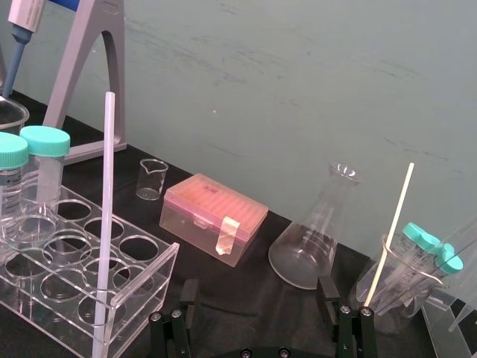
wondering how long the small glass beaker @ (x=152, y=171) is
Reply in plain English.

About 0.06 m, I think.

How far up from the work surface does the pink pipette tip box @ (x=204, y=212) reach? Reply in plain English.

I'd say 0.06 m.

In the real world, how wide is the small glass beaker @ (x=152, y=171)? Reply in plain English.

About 0.03 m across.

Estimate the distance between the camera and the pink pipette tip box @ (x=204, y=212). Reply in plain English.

0.35 m from the camera.

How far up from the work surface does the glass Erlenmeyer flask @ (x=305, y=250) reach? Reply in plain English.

It's 0.15 m tall.

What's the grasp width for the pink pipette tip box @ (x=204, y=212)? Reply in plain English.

Just about 0.12 m.

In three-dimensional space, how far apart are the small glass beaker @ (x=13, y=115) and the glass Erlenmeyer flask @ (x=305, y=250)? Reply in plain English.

Straight line: 0.34 m.

